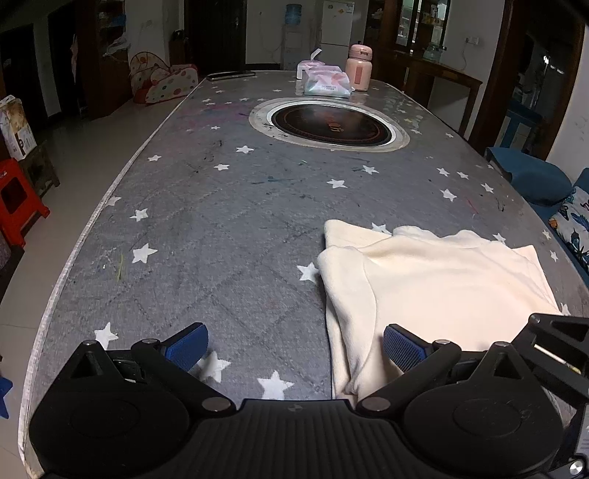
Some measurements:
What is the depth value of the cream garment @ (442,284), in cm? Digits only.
20.5
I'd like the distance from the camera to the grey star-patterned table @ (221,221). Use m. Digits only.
0.267
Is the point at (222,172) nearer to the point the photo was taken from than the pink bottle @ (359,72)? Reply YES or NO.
YES
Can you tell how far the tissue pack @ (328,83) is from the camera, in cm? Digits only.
58.9
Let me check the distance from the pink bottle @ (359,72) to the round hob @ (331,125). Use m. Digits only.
0.365
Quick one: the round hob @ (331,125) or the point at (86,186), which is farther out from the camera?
point at (86,186)
